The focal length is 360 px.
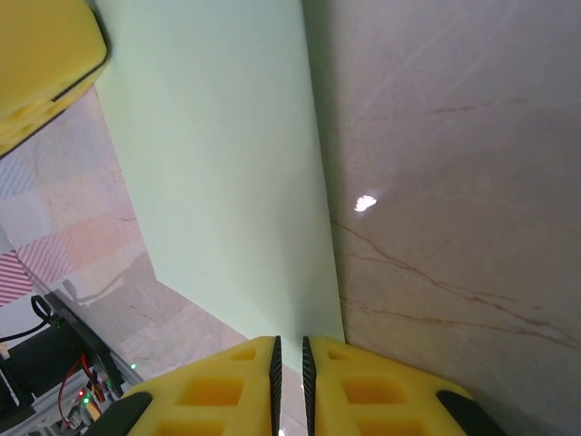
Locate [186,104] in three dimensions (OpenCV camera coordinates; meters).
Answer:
(-0.024, -0.028, 0.086)

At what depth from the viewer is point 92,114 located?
0.423ft

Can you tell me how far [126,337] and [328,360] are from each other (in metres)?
0.23

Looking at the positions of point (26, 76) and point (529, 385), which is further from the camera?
point (26, 76)

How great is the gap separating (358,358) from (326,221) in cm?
3.0

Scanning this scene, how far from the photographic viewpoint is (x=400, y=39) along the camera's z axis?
0.156ft

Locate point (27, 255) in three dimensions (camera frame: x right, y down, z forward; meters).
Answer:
(-0.357, 0.050, 0.487)

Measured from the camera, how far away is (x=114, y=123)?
119mm

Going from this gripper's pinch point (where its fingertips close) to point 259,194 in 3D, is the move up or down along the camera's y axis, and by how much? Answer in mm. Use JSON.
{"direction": "up", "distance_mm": 41}

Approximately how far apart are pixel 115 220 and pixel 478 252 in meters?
0.15

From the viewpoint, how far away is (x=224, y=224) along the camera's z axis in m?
0.10

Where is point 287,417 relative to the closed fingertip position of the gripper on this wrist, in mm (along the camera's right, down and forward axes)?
(-1, 35, 32)

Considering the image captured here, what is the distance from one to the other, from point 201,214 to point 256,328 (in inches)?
1.53

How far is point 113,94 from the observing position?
110 millimetres

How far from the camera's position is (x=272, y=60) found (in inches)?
2.46

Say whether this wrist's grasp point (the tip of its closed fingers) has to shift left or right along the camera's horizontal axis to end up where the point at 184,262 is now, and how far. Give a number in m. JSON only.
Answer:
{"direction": "left", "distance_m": 0.038}

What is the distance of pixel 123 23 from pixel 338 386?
0.10m

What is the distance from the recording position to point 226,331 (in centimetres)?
13.0

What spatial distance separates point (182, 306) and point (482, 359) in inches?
4.68

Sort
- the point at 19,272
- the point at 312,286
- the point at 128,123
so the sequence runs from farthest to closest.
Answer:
1. the point at 19,272
2. the point at 128,123
3. the point at 312,286

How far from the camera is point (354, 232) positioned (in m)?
0.07

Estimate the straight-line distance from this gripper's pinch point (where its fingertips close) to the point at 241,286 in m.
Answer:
0.03

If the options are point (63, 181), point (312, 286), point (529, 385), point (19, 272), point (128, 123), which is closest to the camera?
point (529, 385)

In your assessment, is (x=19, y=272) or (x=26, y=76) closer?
(x=26, y=76)

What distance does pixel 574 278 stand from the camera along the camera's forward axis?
0.05 m

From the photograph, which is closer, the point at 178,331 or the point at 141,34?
the point at 141,34

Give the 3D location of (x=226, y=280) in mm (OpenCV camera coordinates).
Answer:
(-19, 19, 112)
